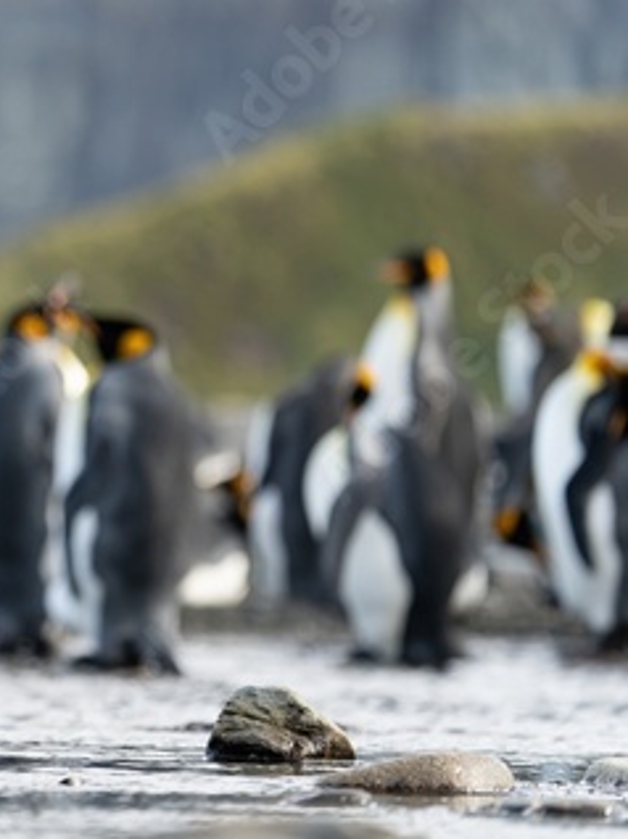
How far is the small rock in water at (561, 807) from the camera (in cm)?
996.1
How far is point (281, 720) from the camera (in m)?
12.20
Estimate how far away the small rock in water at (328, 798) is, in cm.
1019.5
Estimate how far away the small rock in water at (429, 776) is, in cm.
1077.3
